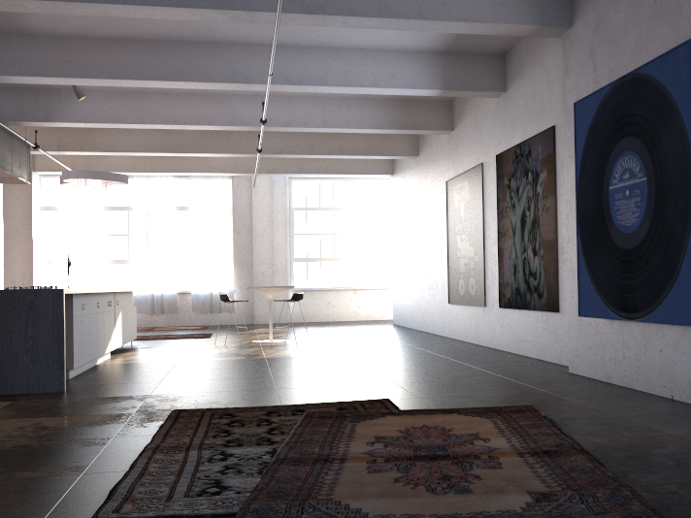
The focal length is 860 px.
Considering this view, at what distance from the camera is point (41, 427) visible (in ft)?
20.3

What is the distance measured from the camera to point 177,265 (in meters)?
22.1

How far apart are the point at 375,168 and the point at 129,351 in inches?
327

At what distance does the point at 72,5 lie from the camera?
7957mm

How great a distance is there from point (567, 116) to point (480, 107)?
4.06m

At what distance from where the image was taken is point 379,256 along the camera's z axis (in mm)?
22872

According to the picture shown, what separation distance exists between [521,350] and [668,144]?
482 centimetres

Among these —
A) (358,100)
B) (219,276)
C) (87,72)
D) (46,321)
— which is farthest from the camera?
(219,276)

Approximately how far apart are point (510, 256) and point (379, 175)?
29.6 feet

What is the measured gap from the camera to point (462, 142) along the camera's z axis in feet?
44.7

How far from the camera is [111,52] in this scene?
35.2 feet

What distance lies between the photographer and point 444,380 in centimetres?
819

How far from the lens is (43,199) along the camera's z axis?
857 inches

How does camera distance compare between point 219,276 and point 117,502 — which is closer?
point 117,502

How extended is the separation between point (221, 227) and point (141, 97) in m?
8.66

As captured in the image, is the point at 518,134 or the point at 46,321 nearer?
the point at 46,321

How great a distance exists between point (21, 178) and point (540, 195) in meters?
8.51

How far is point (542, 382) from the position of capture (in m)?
7.77

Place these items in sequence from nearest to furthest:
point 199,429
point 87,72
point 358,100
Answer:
point 199,429 < point 87,72 < point 358,100

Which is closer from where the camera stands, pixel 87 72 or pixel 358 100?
pixel 87 72

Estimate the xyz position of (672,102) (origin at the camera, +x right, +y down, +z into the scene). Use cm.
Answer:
(250, -120, 637)

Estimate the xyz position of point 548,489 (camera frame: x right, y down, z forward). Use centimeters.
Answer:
(88, 100, 365)

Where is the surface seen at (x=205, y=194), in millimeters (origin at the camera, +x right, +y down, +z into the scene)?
(-3488, -1618, 22138)
